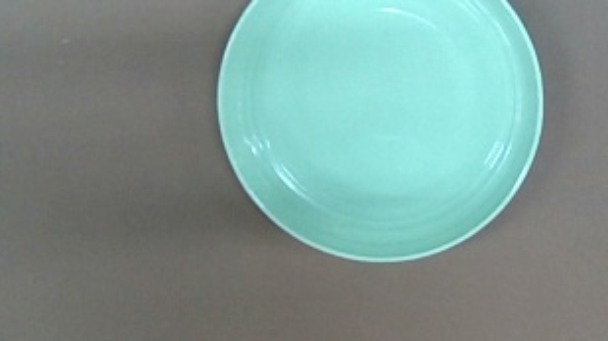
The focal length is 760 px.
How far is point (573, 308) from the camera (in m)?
0.53
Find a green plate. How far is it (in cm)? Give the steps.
Position in the image: (382, 75)
Endpoints: (219, 101), (542, 101)
Size in the image = 542 - 219 = 323 px
Physical size: about 19.8 cm
Depth = focal length * physical size / size in the image = 760 * 19.8 / 323 = 46.6 cm
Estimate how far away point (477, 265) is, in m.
0.52
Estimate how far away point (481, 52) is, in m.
0.47
